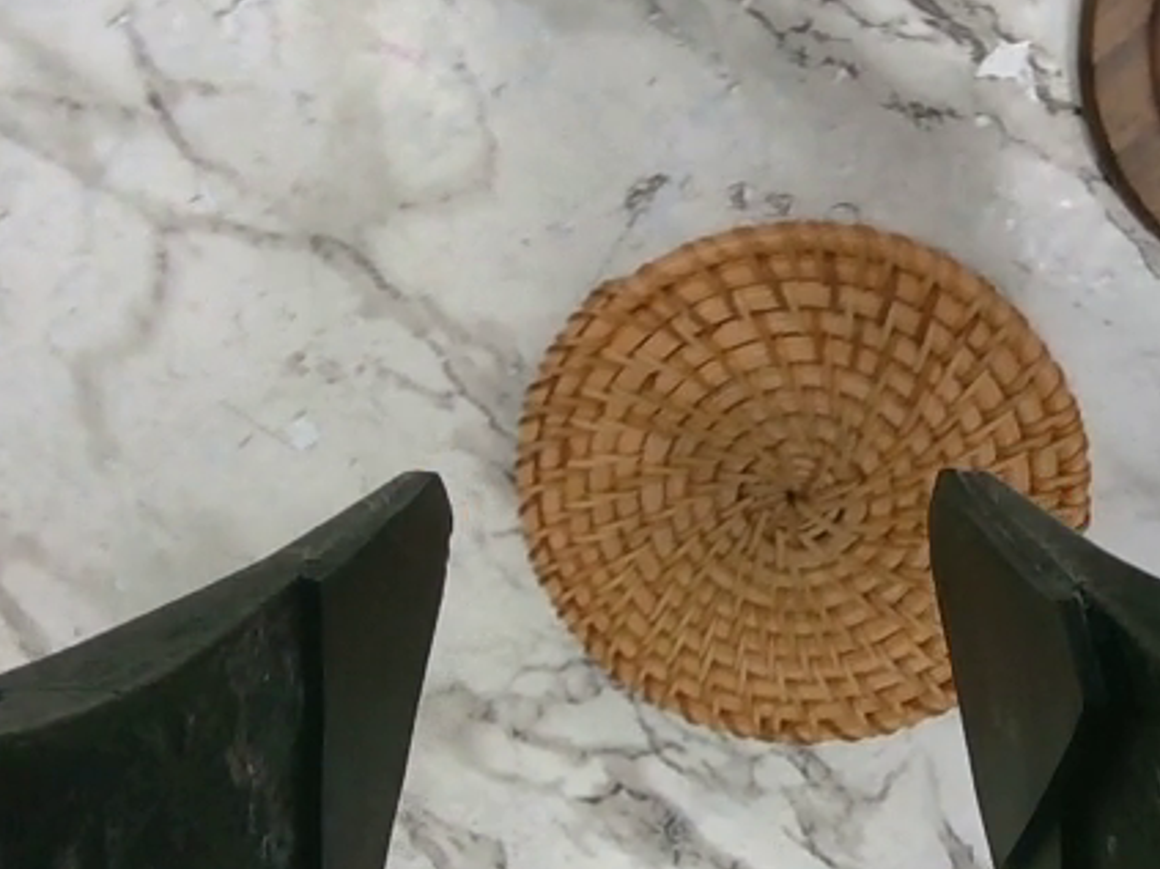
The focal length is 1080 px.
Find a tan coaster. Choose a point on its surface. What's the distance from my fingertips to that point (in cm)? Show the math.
Where the fingertips would meet: pixel (687, 488), depth ≈ 14.9 cm
Tan coaster: pixel (747, 412), depth ≈ 19.6 cm
Ahead = object depth − fingertip depth = 19.6 − 14.9 = 4.7 cm
Right of the fingertips ≈ 0.9 cm
Down from the fingertips ≈ -0.8 cm
Distance = √(ahead² + right² + down²) = √(4.7² + 0.9² + (-0.8)²) = 4.9 cm
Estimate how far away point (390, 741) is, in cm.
12.2
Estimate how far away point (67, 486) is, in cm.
22.1
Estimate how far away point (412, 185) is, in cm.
19.5
